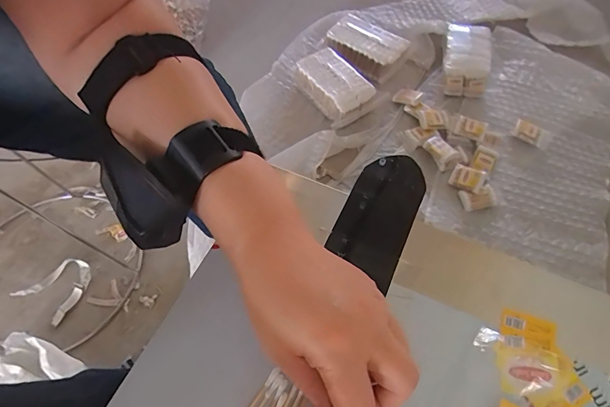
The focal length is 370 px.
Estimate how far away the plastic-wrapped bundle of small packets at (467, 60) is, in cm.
103.8
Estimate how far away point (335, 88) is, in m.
0.92
